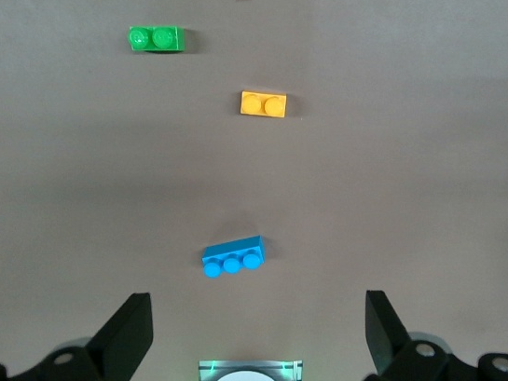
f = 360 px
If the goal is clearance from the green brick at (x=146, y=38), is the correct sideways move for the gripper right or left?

right

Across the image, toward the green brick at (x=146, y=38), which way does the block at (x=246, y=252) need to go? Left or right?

left

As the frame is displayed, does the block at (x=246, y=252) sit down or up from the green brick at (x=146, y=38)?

down

